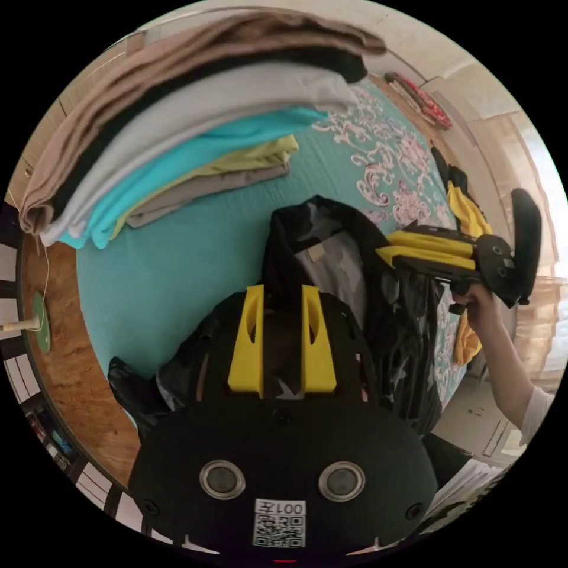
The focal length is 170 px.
| far object the spot at (187, 308) vs the spot at (270, 231) | the spot at (270, 231) |
| camera range to the spot at (201, 272) | 183 mm |
| farther from camera (the spot at (294, 186) vs the spot at (152, 347)) | the spot at (294, 186) |
| distance from camera to the spot at (376, 190) | 267 mm |
